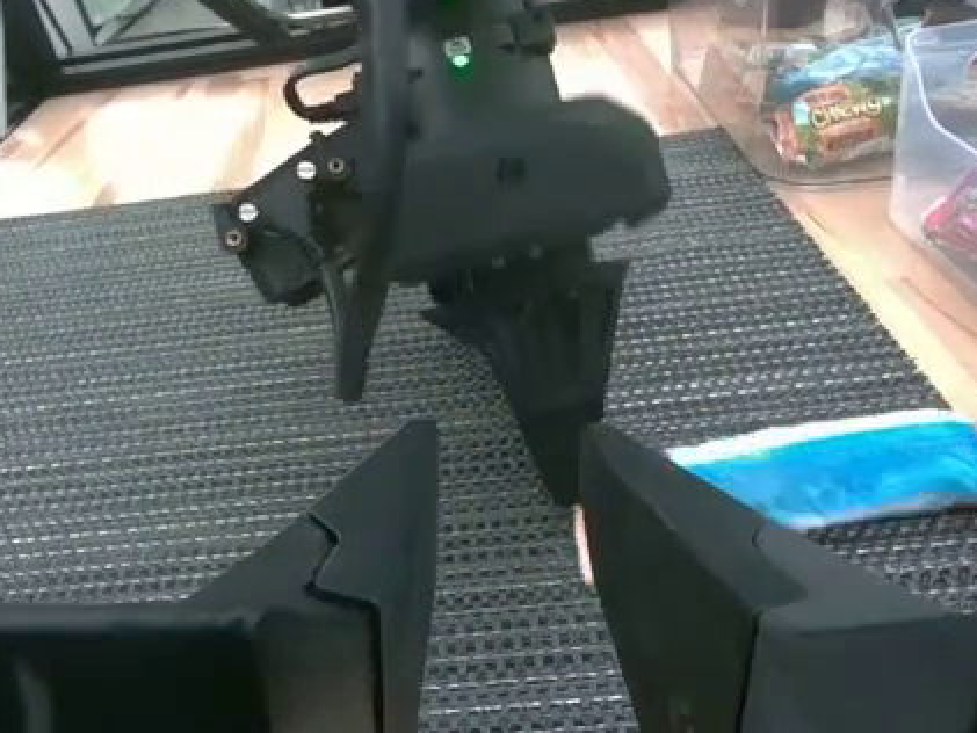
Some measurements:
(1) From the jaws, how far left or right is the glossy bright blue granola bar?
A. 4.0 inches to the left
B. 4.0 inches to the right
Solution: B
